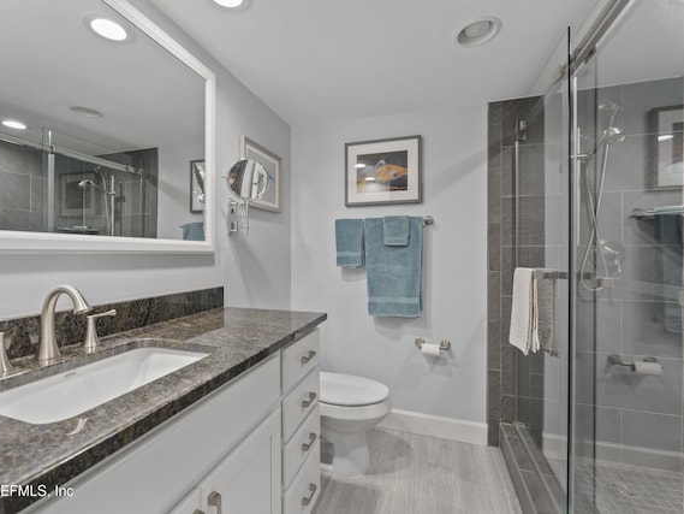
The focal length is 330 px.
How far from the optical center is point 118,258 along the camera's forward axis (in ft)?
3.68

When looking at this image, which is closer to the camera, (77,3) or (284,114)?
(77,3)

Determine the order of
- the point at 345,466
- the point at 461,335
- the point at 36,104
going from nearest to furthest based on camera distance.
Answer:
the point at 36,104 → the point at 345,466 → the point at 461,335

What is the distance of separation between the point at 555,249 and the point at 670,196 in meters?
0.54

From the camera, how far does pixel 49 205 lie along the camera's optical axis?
0.89 metres

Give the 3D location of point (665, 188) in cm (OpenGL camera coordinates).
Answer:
(107, 23, -113)

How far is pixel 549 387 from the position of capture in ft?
5.53

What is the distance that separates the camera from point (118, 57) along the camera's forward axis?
1.11m

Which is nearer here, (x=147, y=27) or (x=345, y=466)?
(x=147, y=27)

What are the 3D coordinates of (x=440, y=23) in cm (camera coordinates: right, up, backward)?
(41, 98, -139)

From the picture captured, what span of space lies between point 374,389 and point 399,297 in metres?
0.58

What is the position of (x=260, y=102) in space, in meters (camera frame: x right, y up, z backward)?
(-0.51, 0.96, -2.01)

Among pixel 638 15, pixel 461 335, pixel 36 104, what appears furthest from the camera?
pixel 461 335

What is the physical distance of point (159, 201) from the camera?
1.27 m

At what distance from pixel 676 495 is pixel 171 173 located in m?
2.13

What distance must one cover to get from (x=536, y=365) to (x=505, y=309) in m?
0.37

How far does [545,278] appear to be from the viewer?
5.51 feet

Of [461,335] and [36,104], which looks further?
[461,335]

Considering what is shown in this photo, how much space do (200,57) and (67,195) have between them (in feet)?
3.05

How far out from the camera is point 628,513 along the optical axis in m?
1.25

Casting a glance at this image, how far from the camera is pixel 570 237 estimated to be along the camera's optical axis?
1506mm

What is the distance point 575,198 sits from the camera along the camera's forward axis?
4.88ft

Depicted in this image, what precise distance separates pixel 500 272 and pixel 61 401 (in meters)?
2.13
